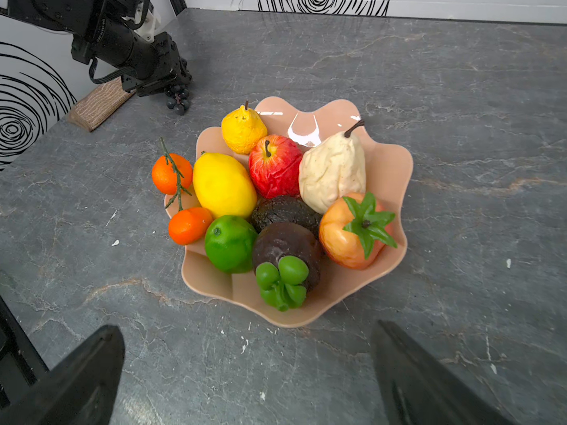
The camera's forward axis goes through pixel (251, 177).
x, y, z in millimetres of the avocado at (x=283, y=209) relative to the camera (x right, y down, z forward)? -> (37, 26, 267)
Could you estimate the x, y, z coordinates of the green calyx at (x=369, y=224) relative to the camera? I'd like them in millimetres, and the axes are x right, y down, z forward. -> (89, 29, 195)
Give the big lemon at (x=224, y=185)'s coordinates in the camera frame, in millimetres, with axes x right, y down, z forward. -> (-23, 5, 280)
